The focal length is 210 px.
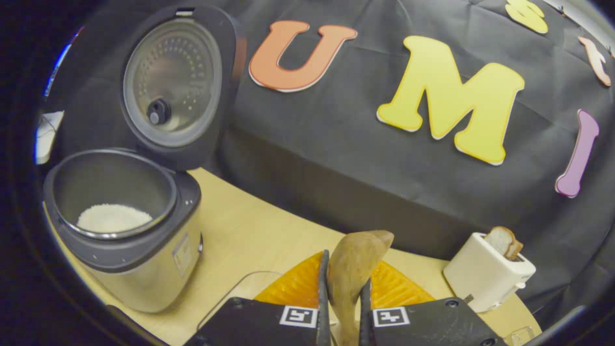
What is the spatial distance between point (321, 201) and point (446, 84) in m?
0.487

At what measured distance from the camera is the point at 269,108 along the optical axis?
601mm

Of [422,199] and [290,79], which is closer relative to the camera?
[422,199]

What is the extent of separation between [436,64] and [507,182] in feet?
1.288

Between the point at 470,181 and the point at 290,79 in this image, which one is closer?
the point at 470,181

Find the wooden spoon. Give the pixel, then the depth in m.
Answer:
(353,270), 0.088 m

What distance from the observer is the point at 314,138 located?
0.558 metres

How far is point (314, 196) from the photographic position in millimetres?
592

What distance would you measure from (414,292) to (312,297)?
0.153 ft

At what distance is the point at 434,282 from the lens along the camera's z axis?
0.385 metres

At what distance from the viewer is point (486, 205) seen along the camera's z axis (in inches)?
15.45

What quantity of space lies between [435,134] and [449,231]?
0.293m

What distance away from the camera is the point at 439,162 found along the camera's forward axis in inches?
17.26

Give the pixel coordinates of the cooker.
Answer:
(135, 248)

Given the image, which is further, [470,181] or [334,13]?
[334,13]

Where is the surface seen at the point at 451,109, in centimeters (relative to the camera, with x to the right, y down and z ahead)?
(34.0, -17.8, 40.7)

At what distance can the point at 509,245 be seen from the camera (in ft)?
0.913

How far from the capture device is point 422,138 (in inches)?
17.78

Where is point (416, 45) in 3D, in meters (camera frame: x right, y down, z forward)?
(0.273, -0.392, 0.421)
